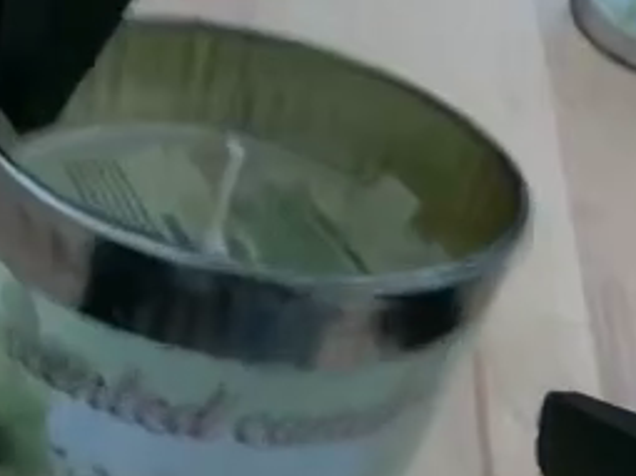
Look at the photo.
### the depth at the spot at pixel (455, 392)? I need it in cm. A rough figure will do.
29

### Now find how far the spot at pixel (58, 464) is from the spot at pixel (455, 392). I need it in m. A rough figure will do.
0.21

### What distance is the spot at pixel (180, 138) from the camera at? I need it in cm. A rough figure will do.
14

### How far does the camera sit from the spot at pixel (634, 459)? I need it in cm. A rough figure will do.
9

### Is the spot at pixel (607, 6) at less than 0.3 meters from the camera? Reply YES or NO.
NO

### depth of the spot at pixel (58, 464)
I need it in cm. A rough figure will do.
10

